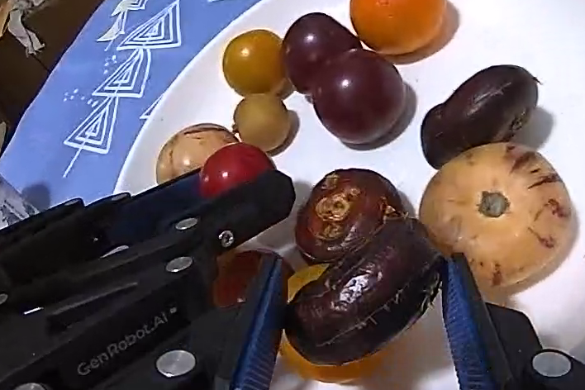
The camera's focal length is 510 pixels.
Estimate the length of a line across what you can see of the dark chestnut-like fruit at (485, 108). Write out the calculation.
Physical size ≈ 4.4 cm
Endpoints: (420, 134), (537, 88)
Size in the image = √((537 - 420)² + (134 - 88)²) = 126 px
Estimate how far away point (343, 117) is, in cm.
21.0
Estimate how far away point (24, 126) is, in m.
0.45
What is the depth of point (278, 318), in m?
0.10
